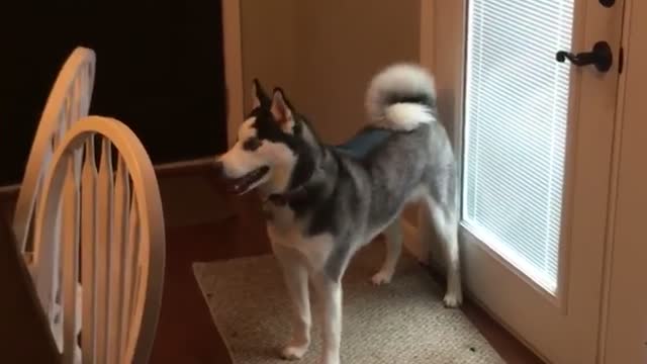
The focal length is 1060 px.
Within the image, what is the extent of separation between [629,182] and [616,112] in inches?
6.0

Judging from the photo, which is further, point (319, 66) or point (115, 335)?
point (319, 66)

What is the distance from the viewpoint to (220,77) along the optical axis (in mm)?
4184

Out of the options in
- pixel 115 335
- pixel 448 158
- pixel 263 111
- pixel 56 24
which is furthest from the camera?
pixel 56 24

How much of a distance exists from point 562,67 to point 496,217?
579mm

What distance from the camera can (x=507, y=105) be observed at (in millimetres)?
2754

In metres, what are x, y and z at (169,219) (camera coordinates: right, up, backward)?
(-0.55, -0.14, -3.79)

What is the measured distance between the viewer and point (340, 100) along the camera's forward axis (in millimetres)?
3793

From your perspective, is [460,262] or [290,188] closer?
[290,188]

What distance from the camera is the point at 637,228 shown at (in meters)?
2.27

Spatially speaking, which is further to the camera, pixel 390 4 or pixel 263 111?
pixel 390 4

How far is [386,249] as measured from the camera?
3.43 m

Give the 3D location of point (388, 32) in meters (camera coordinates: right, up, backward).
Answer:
(0.21, 0.47, -3.33)

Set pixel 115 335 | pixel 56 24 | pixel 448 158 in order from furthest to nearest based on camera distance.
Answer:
pixel 56 24, pixel 448 158, pixel 115 335

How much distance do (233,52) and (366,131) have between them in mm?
1339

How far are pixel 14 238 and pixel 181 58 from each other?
250cm

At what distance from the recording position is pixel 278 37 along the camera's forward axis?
4.15 metres

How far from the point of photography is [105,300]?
157cm

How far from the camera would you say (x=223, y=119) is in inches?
167

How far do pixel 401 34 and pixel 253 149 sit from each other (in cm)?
92

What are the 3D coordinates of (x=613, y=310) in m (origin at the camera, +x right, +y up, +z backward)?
(0.66, -0.29, -2.41)

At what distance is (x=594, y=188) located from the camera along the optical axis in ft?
7.91

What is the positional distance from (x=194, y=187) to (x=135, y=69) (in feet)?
1.66
